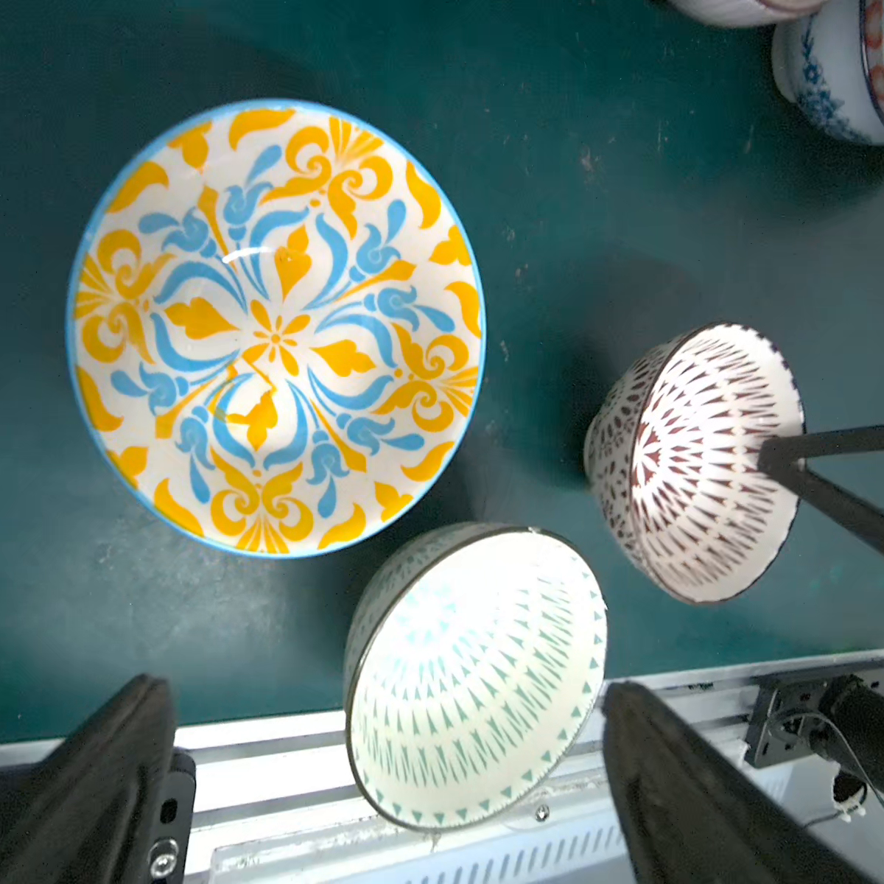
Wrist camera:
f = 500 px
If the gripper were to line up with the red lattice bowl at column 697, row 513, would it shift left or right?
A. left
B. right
B
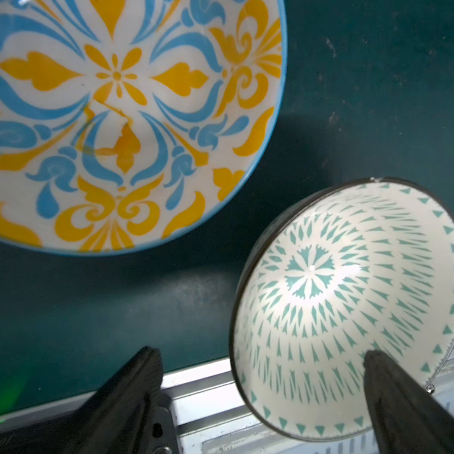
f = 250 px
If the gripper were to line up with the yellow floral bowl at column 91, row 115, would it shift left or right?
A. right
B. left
B
